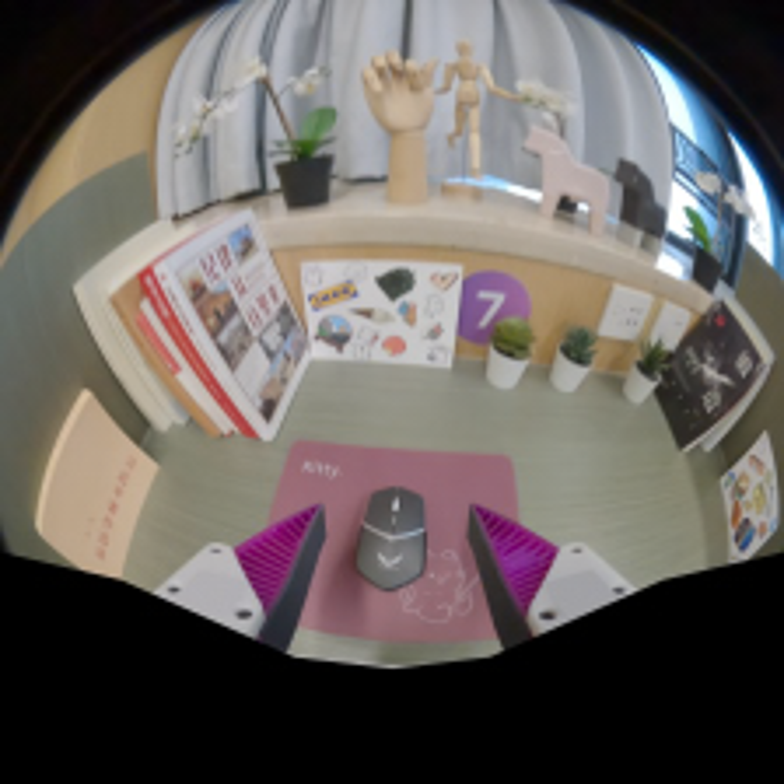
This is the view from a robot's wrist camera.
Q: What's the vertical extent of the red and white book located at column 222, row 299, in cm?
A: 23.4
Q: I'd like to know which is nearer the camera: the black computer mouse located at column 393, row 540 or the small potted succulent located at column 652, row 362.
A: black computer mouse
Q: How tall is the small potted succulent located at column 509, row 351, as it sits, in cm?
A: 9.3
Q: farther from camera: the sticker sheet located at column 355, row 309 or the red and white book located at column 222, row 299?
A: sticker sheet
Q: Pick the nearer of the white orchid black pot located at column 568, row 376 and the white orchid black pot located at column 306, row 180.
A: white orchid black pot located at column 306, row 180
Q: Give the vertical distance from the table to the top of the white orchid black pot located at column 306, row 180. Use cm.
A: 28.7
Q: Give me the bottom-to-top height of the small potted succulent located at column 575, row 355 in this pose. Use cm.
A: 9.5
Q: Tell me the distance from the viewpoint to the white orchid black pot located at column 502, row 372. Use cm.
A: 39.6
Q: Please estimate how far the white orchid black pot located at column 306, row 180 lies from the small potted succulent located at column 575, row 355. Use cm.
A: 44.2
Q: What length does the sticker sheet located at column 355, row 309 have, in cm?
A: 20.8
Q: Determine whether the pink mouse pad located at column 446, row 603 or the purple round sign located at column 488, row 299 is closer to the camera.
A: pink mouse pad
